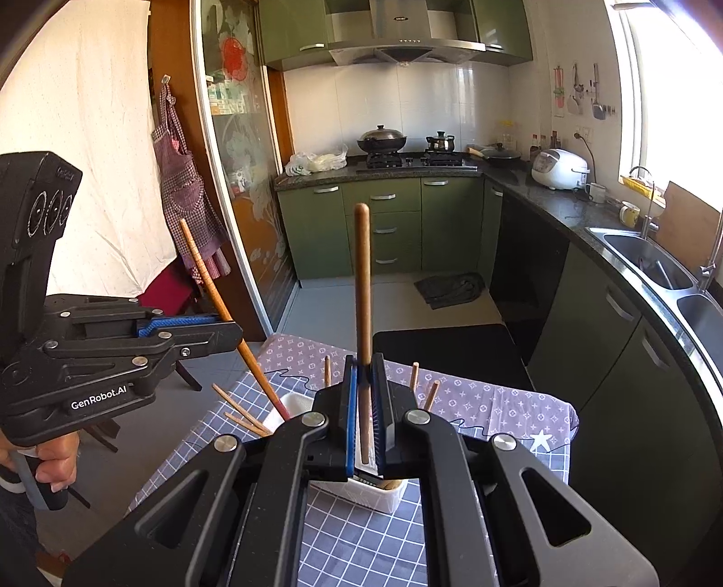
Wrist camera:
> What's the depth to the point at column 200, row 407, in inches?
48.9 inches from the camera.
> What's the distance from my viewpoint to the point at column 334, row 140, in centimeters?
Around 184.0 centimeters.
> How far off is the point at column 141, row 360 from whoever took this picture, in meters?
About 0.084 meters.
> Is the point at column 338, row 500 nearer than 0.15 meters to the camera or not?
no
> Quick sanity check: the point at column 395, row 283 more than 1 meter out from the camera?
yes
